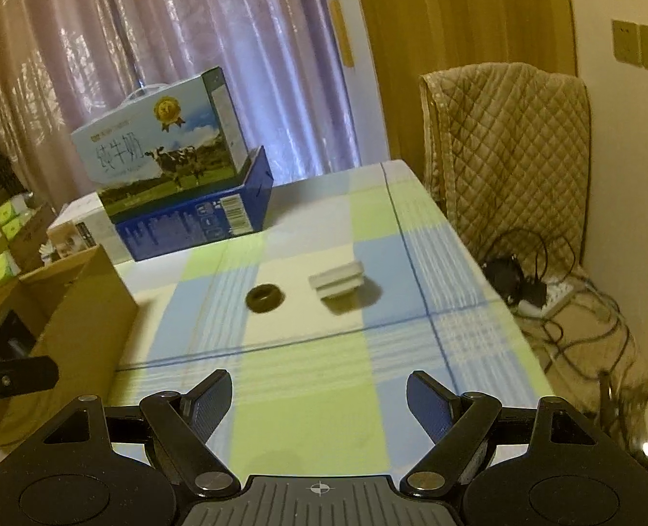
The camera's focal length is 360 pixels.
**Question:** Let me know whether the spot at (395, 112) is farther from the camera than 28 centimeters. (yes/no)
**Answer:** Yes.

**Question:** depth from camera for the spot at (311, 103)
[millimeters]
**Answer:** Approximately 1423 millimeters.

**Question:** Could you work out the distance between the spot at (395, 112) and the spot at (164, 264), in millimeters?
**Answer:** Straight line: 552 millimeters.

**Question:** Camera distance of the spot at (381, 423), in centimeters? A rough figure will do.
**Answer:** The spot at (381, 423) sits about 30 centimeters away.

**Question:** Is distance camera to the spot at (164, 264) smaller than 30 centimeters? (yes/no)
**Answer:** No.

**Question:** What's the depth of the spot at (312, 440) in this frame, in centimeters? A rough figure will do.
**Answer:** The spot at (312, 440) sits about 30 centimeters away.

